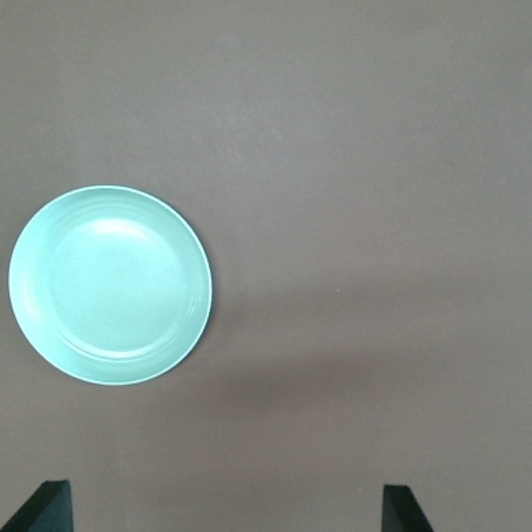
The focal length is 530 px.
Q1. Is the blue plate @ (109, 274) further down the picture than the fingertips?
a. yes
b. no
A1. b

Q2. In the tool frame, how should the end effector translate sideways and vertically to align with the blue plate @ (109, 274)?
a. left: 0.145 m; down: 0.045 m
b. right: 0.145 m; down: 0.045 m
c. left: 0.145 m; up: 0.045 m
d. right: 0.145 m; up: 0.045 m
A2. c

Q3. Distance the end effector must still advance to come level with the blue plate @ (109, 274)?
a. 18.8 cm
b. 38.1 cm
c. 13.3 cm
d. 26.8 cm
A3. b

